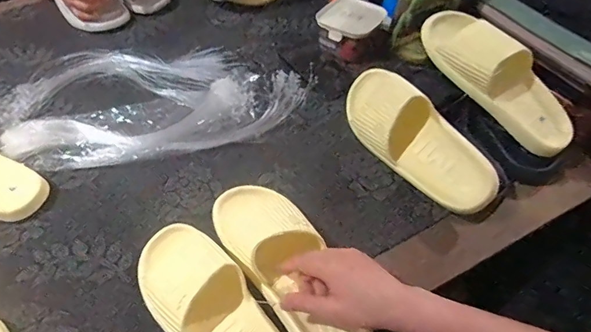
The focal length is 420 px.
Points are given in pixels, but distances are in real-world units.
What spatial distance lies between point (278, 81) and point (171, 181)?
268mm

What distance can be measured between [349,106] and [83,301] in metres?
0.480

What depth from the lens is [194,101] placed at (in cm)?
71.9

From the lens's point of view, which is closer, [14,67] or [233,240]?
[233,240]

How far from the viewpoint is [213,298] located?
0.460m

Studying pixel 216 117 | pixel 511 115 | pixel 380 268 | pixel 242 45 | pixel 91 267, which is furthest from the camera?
pixel 242 45

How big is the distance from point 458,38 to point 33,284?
0.679 metres

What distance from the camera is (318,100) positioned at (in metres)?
0.734

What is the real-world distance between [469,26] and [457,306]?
1.396 ft

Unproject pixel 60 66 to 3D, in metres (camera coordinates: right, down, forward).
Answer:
(-0.432, -0.184, 0.751)

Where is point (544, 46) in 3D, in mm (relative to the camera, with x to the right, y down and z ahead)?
(382, -184, 691)

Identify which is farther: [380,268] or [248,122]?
[248,122]

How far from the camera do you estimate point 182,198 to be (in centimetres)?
60.9

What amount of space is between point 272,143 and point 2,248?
16.33 inches

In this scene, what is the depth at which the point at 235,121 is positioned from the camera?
704 millimetres

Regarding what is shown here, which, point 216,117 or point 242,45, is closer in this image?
point 216,117

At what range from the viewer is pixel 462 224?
59.3 cm

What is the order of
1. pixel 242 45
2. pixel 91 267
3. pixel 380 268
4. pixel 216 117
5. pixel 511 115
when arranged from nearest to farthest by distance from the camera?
1. pixel 380 268
2. pixel 91 267
3. pixel 511 115
4. pixel 216 117
5. pixel 242 45

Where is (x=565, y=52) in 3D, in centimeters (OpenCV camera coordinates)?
(40.6, -17.2, 68.0)

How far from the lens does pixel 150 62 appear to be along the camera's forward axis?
30.59 inches

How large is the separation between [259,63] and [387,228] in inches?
15.78

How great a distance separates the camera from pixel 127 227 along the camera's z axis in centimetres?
56.8

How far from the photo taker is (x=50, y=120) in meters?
0.658
